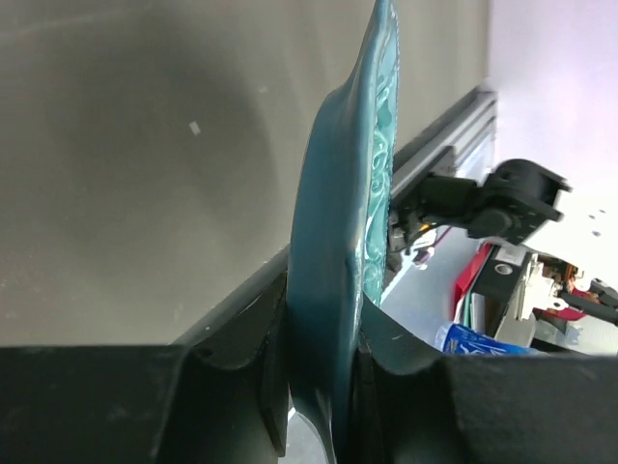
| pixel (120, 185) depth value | 20cm. |
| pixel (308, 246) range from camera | 10cm. |
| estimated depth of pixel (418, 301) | 59cm. |
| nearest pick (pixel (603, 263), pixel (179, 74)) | Pixel (179, 74). |
